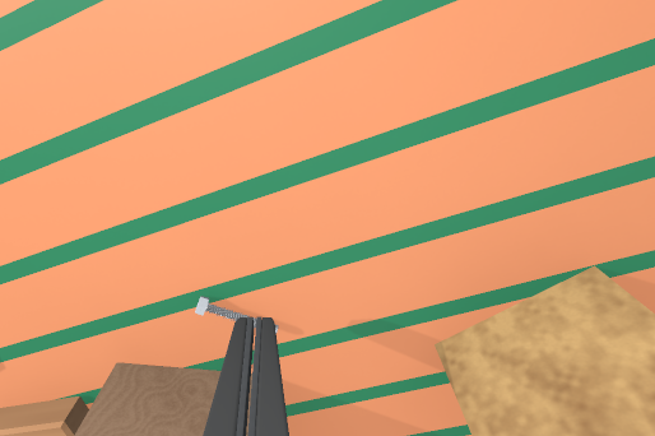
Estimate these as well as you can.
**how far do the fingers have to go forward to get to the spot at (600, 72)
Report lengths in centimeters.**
around 2.1 cm

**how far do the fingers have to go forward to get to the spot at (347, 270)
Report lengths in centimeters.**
around 1.4 cm

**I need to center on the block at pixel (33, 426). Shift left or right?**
left

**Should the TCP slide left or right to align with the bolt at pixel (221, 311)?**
left

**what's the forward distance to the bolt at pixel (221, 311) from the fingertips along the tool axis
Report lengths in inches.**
around 0.4 in

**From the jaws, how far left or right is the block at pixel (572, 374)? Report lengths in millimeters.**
right by 70 mm

